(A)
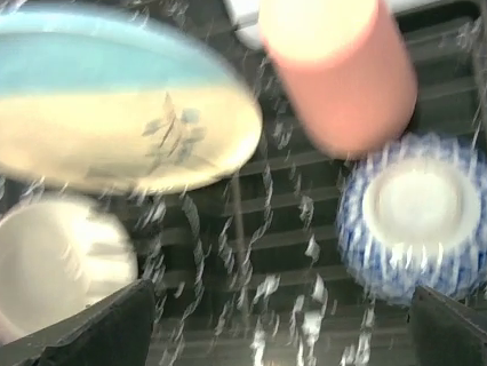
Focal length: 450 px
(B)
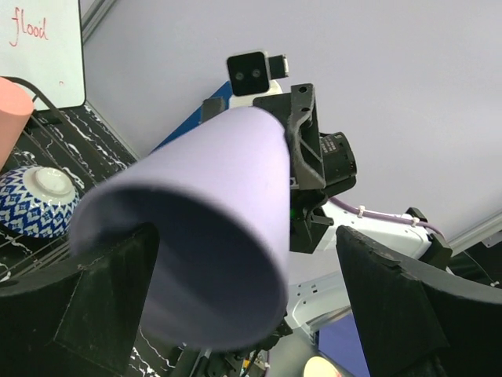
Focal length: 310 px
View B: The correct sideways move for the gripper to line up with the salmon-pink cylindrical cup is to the left.
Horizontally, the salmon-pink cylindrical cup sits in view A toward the right.
